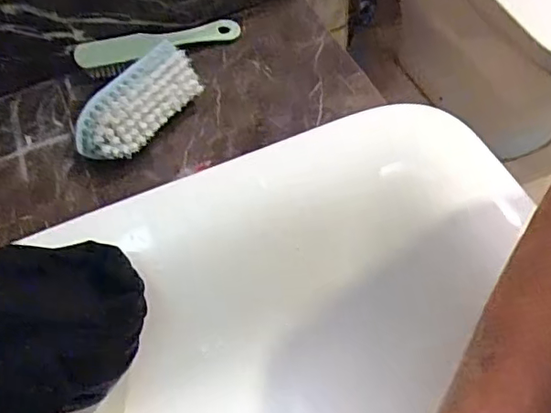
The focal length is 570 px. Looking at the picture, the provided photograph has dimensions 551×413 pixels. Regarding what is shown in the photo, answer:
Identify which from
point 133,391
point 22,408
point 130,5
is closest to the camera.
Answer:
point 22,408

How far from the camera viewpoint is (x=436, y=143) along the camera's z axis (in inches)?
15.12

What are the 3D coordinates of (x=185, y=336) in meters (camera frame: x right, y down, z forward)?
(-0.058, 0.084, 0.366)

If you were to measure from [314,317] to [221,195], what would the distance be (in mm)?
101

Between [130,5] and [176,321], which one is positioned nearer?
[176,321]

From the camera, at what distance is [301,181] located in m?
0.380

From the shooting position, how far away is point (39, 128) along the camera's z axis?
0.550 m

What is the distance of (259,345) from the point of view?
14.75 inches

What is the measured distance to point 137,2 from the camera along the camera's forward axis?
0.554 meters

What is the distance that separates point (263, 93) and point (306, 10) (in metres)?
0.131

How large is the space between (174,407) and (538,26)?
1.266 meters

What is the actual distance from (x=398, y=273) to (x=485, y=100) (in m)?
1.164

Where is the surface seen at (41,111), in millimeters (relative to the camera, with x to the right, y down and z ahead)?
(-231, -93, 561)

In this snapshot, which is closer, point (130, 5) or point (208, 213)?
point (208, 213)

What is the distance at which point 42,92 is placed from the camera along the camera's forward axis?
1.866ft

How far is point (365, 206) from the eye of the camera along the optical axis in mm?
375

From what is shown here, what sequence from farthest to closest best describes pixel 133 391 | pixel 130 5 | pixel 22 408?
pixel 130 5
pixel 133 391
pixel 22 408

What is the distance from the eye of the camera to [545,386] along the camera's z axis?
233 millimetres

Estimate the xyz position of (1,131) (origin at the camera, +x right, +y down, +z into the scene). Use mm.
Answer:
(-260, -72, 539)

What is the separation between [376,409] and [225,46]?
38.7cm

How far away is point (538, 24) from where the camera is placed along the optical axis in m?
1.300

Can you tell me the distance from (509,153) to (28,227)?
108.9 cm
